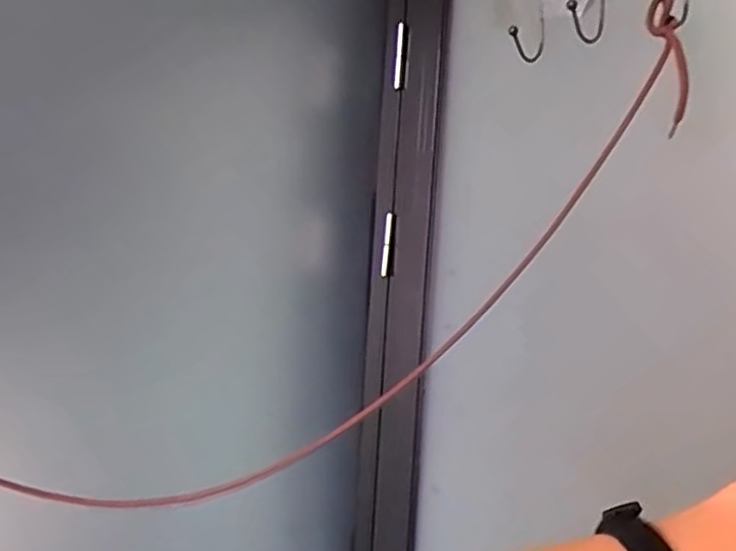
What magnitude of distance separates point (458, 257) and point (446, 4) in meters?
0.286

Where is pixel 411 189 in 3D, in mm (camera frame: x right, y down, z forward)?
(52, -100, 740)

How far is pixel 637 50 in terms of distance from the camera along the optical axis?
0.542 meters

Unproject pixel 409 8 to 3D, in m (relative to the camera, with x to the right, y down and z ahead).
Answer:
(0.050, -0.317, 0.757)

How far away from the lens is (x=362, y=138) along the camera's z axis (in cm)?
78.6

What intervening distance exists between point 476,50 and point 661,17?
0.776 ft

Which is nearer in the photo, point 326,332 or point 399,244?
point 399,244

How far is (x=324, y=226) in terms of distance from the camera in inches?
32.11

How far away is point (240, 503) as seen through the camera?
818 millimetres

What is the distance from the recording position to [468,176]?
2.195ft

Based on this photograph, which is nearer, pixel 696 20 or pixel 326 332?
pixel 696 20

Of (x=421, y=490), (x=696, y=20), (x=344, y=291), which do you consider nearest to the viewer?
(x=696, y=20)

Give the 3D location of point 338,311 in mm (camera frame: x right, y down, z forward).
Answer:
(-36, 46, 840)

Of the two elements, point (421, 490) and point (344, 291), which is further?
point (344, 291)

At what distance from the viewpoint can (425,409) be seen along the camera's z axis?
696mm

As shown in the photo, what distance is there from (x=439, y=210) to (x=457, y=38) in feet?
0.608

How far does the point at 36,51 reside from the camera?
0.584 m

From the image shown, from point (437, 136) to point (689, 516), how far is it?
18.73 inches

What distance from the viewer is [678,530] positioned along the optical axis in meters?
0.334

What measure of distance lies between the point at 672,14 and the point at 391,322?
429 millimetres

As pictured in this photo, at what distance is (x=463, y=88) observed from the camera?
68.7 centimetres

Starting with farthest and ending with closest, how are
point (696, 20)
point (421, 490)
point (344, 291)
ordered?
point (344, 291)
point (421, 490)
point (696, 20)

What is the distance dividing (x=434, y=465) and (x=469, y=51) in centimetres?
44.9
